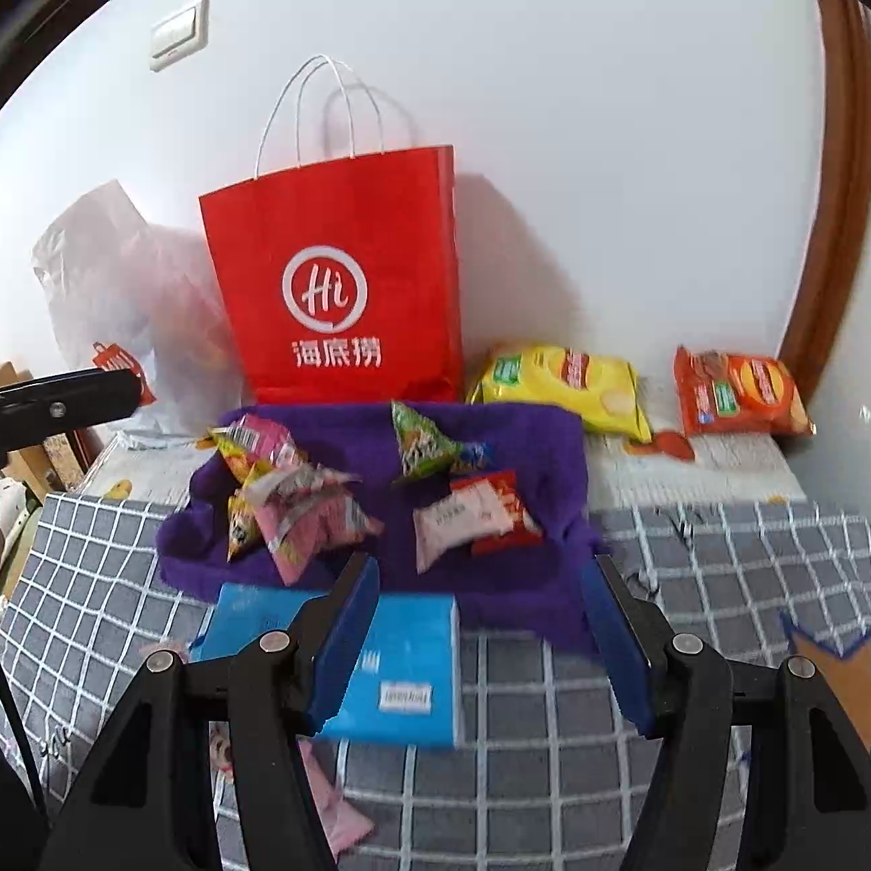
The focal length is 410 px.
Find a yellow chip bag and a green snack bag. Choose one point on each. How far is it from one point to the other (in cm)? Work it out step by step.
Yellow chip bag: at (590, 385), depth ≈ 41.5 cm
Green snack bag: at (426, 451), depth ≈ 33.5 cm
Offset in the image plane ≈ 17.3 cm
Depth offset = 41.5 − 33.5 = 8.0 cm
Total distance = √(offset in the image plane² + depth offset²) = √(17.3² + 8.0²) = 19.1 cm
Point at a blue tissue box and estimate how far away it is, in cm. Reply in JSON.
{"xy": [404, 687], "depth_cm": 18.0}
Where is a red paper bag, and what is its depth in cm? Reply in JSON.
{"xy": [337, 261], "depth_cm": 30.9}
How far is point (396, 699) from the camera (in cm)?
17.6
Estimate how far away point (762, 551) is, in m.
0.293
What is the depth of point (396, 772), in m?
0.188
